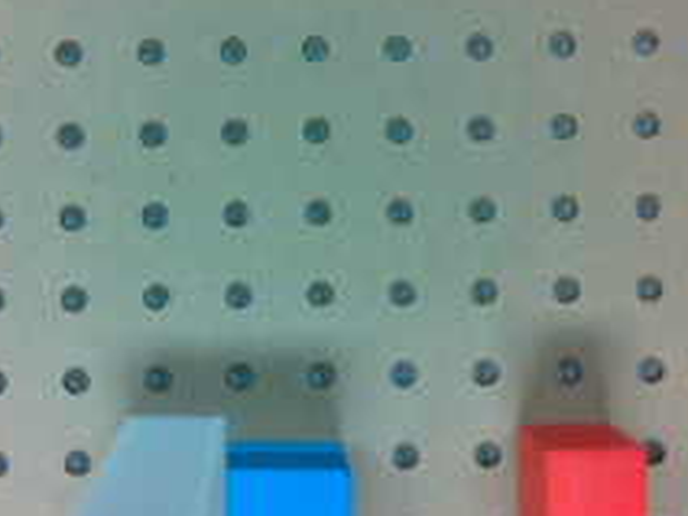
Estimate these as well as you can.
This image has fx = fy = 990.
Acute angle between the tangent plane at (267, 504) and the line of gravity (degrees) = 88
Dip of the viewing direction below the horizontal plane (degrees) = 84
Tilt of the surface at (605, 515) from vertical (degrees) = 89
